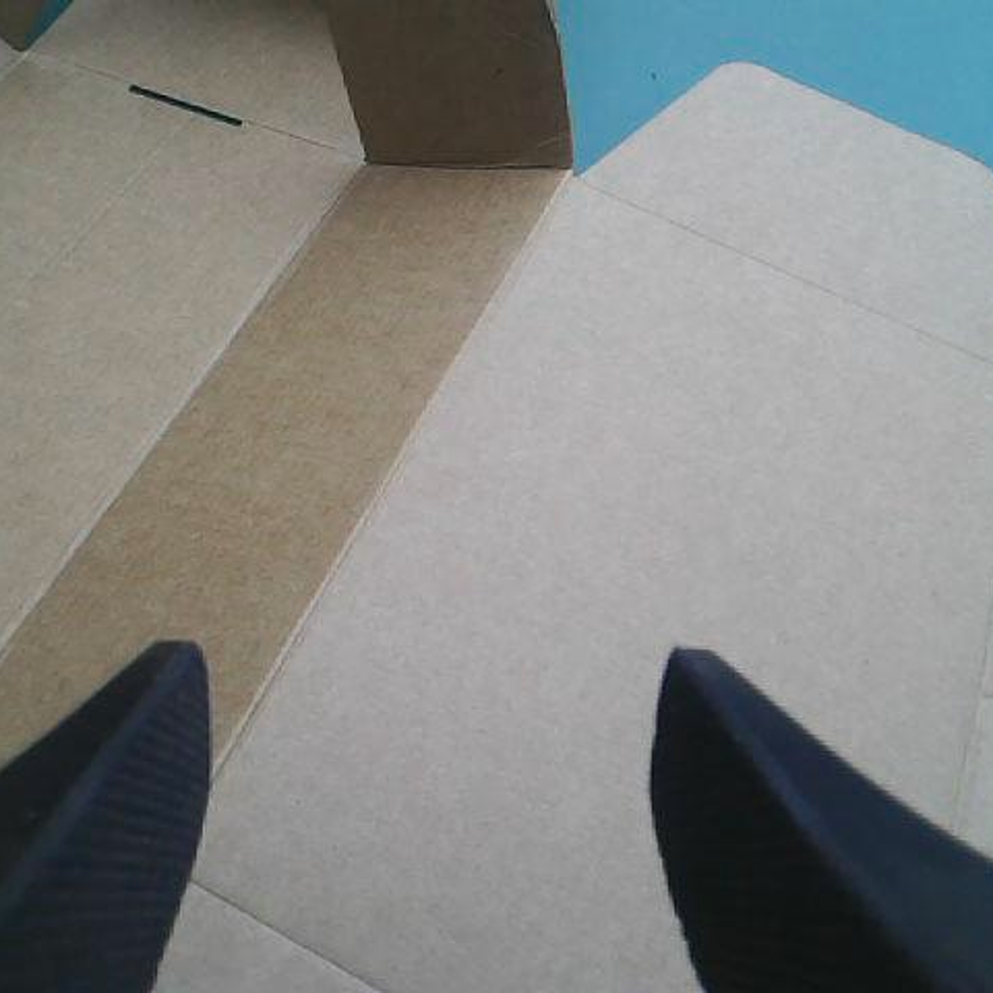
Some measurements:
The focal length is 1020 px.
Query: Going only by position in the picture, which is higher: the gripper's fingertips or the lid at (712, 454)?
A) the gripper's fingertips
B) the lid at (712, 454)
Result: B
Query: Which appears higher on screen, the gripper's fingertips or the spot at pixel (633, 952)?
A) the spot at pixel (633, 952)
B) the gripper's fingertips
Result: B
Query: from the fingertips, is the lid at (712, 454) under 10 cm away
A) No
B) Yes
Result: A
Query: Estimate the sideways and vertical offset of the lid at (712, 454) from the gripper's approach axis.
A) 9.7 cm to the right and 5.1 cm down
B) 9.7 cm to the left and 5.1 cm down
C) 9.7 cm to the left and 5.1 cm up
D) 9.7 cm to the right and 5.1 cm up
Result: A
